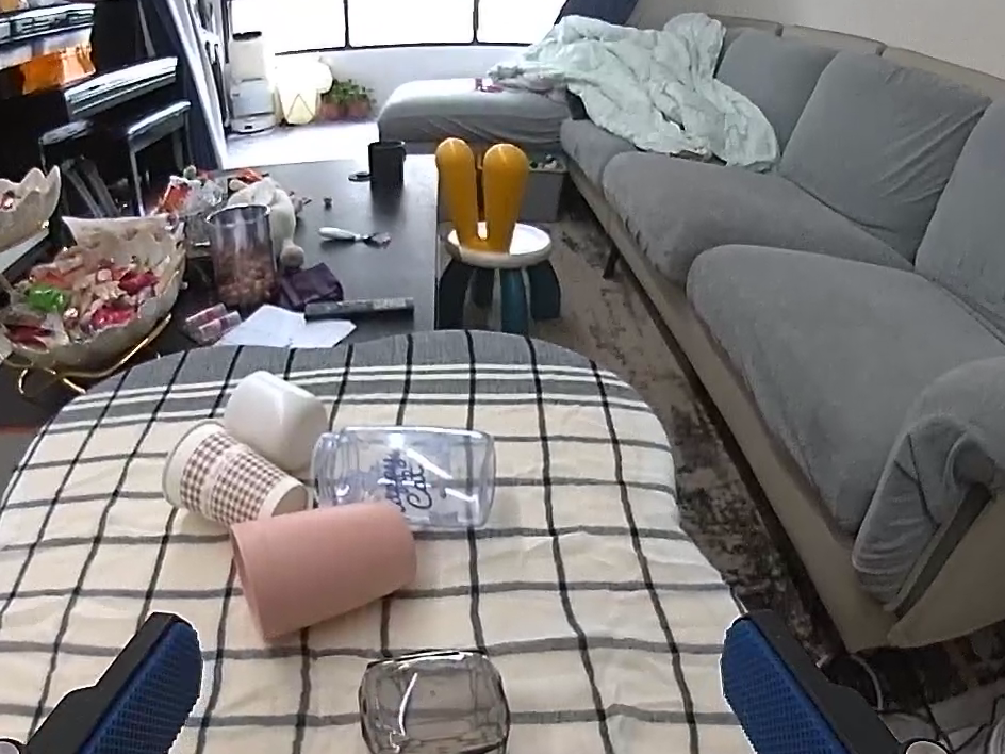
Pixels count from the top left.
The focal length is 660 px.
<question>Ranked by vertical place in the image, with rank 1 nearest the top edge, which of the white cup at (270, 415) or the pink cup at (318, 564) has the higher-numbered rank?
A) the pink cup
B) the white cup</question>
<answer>A) the pink cup</answer>
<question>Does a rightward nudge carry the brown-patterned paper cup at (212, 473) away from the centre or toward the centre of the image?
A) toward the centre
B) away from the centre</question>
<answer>A) toward the centre</answer>
